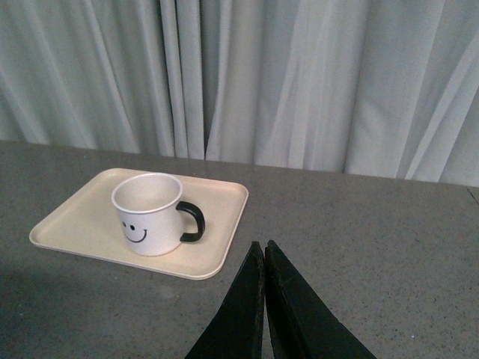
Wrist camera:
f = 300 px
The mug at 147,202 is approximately 3.5 inches in width.
